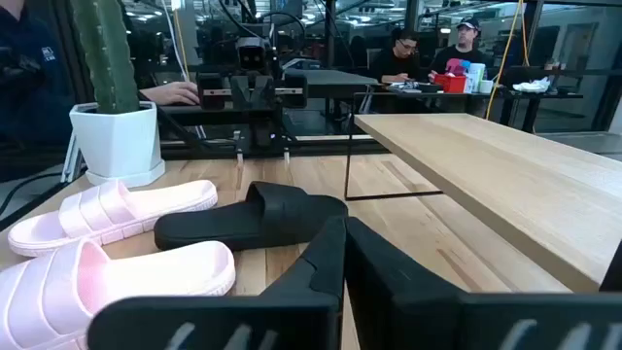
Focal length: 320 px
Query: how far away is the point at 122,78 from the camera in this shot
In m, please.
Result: 0.544 meters
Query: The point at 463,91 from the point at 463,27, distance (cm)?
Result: 83.2 centimeters
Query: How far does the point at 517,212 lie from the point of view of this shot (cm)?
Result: 20.4 centimeters
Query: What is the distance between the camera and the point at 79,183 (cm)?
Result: 58.6 centimeters
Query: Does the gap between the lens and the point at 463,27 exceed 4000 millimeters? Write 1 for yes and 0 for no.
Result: 0
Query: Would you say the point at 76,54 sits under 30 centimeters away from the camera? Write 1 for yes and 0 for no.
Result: 0
